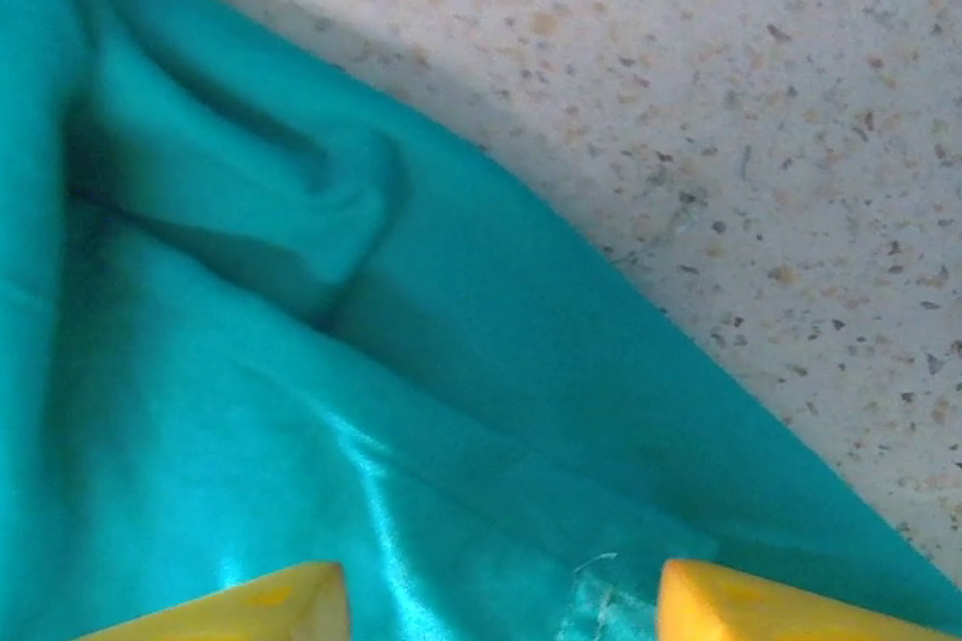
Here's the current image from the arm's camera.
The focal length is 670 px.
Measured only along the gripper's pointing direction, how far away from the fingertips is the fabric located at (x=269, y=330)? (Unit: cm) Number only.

4

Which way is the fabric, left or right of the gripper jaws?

left

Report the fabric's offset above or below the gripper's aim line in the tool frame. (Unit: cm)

2 up

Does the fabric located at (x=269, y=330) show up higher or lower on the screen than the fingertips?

higher

